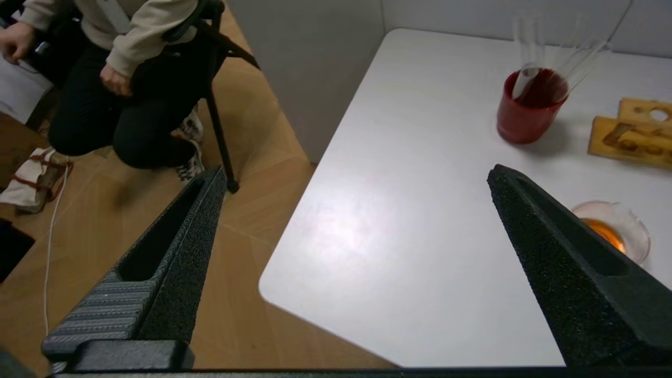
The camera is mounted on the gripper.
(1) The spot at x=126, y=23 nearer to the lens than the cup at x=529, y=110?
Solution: no
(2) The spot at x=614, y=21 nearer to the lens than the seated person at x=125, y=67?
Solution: yes
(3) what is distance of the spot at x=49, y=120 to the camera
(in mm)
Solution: 2164 mm
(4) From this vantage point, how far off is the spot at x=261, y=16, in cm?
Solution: 85.4 cm
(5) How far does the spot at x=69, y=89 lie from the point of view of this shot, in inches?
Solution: 46.6 in
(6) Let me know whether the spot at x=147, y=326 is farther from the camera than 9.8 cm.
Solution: no
